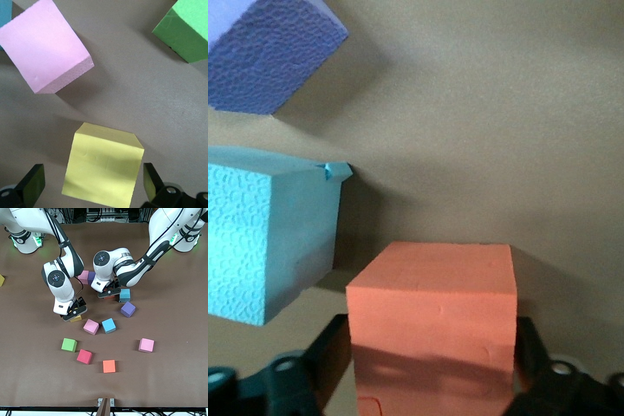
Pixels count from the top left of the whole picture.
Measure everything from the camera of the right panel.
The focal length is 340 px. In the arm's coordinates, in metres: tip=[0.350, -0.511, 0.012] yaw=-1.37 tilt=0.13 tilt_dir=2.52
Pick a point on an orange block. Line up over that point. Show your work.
Orange block: pixel (431, 322)
Spot straight below the gripper: (432, 338)
Error right in the image ~ 0.006 m
Error up in the image ~ 0.031 m
Image right, in the arm's axes = (cos(yaw), sin(yaw)) = (cos(-1.37), sin(-1.37)) = (0.199, -0.980)
Image up, in the arm's axes = (-sin(yaw), cos(yaw)) = (0.980, 0.199)
Move = error right * image right + error up * image up = 0.006 * (0.199, -0.980) + 0.031 * (0.980, 0.199) = (0.032, 0.000) m
Target = tip + move = (0.350, -0.511) + (0.032, 0.000) = (0.382, -0.511) m
Distance to move = sqrt(0.032**2 + 0.000**2) = 0.032 m
Lined up before moving (within 0.02 m)? 0.032 >= 0.02, so no
